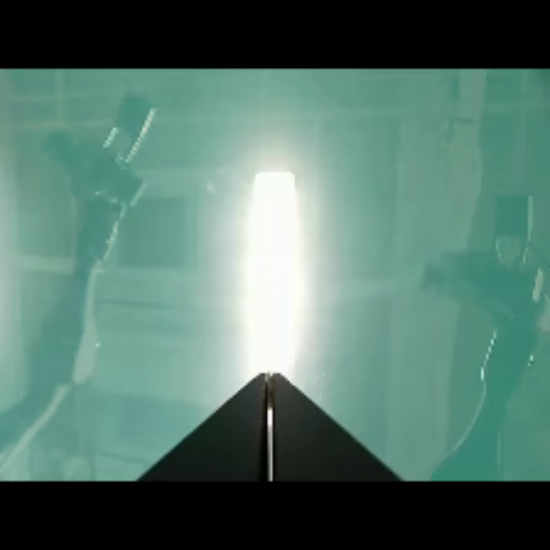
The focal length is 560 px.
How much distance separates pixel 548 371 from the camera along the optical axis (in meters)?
0.350

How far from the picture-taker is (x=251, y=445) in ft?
0.390

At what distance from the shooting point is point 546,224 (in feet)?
1.103

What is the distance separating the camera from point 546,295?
13.51 inches

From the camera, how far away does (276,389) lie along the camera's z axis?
154 mm

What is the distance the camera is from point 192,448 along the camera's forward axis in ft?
0.386

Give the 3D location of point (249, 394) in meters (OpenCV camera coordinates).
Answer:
(0.003, 0.024, 0.150)

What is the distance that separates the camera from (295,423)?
0.132 m

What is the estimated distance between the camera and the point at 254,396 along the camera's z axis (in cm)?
14.8

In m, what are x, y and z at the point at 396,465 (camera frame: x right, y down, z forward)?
(0.109, 0.111, 0.391)

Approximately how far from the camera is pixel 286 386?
0.514 feet

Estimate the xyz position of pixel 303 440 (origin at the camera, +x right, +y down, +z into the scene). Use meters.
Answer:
(0.014, 0.029, 0.122)
